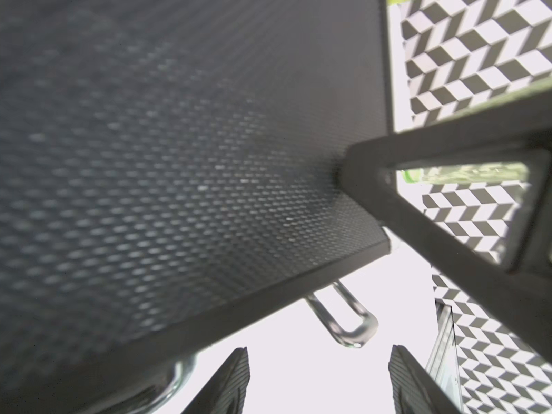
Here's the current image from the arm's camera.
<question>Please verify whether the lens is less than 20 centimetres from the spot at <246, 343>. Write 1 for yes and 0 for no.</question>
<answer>1</answer>
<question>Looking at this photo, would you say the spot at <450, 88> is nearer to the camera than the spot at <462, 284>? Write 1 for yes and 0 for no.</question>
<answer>0</answer>
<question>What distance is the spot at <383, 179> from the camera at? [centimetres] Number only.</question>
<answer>8.0</answer>
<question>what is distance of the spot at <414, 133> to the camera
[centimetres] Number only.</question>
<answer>7.3</answer>
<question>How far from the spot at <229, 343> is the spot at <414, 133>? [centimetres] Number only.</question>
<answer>12.5</answer>
